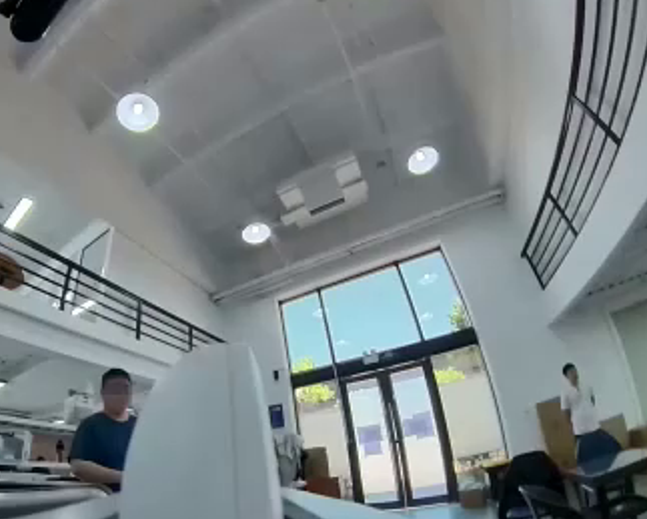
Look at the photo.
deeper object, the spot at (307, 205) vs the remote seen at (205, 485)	The spot at (307, 205)
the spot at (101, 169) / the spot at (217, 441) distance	4.9 meters
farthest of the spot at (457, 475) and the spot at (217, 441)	The spot at (457, 475)
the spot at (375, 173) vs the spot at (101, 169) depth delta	1.9 meters
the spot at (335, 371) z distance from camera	4.9 meters
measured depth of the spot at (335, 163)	4.8 meters
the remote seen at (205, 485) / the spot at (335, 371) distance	5.1 meters
